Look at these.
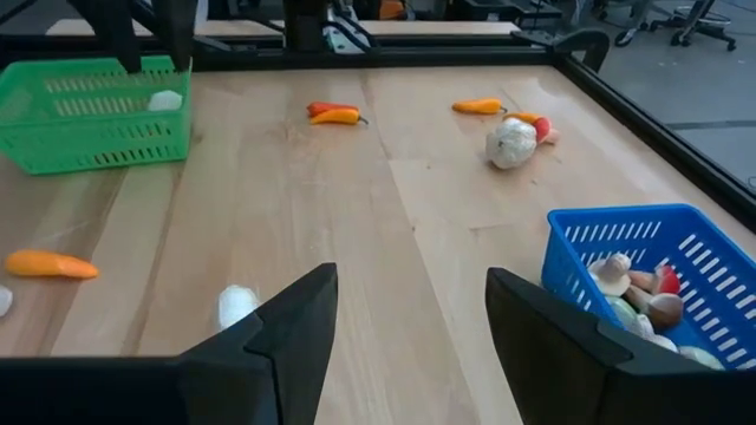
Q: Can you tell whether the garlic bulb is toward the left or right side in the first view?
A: right
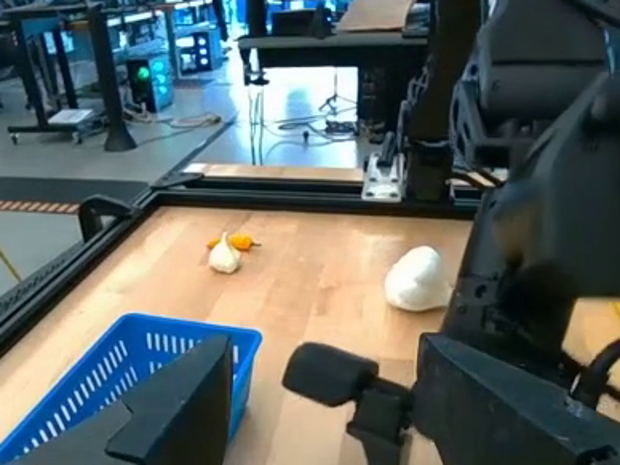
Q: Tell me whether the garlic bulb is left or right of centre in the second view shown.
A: right
